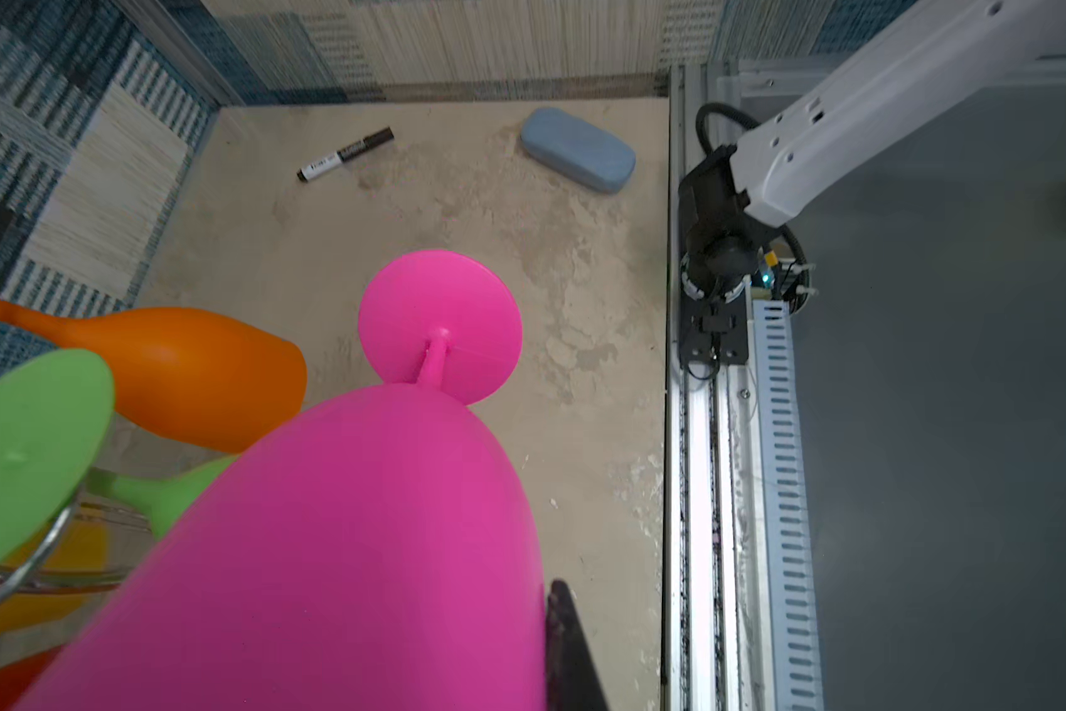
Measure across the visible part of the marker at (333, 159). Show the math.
True size ≈ 14.5 cm
Opposite edges: (298, 177), (391, 131)
Apparent size = √((391 - 298)² + (177 - 131)²) = 104 px
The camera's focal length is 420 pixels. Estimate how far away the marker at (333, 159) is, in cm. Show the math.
Depth = focal length × true size / apparent size = 420 × 14.5 / 104 = 58.6 cm
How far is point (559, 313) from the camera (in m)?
0.504
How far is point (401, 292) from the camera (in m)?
0.193
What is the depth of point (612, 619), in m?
0.399
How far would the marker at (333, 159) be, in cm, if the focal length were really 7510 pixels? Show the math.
Depth = focal length × true size / apparent size = 7510 × 14.5 / 104 = 1047.1 cm
